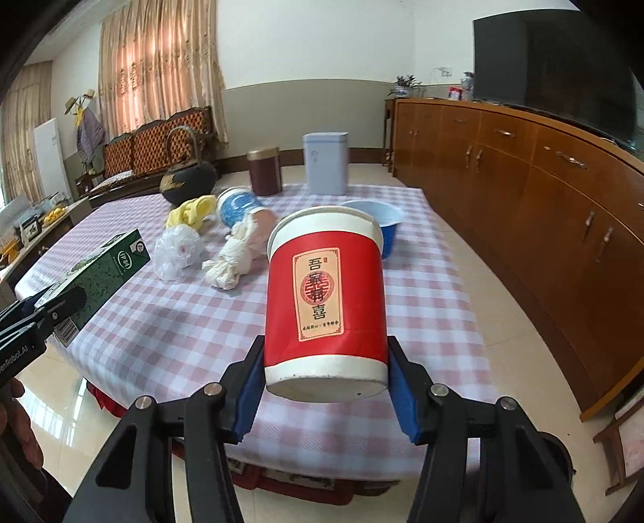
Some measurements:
Prompt: how far apart the spot at pixel 509,352 and the spot at pixel 353,347
[cm] Answer in a sentence.
Response: The distance of the spot at pixel 509,352 from the spot at pixel 353,347 is about 87 centimeters.

Prompt: how far apart the spot at pixel 361,337 and the spot at pixel 489,388
[cm] Answer in a sentence.
Response: The distance of the spot at pixel 361,337 from the spot at pixel 489,388 is about 15 centimeters.

Prompt: how far apart the spot at pixel 370,176 and the spot at pixel 351,163
[cm] Answer in a sentence.
Response: The distance of the spot at pixel 370,176 from the spot at pixel 351,163 is about 51 centimeters.

Prompt: For this image, determine the depth of the spot at pixel 361,337. [cm] Answer in a sentence.
Response: Relative to the camera, the spot at pixel 361,337 sits at a depth of 9 centimeters.

Prompt: I'd like the distance from the camera to the spot at pixel 351,163. [cm] Answer in a sentence.
Response: The picture puts the spot at pixel 351,163 at a depth of 250 centimeters.

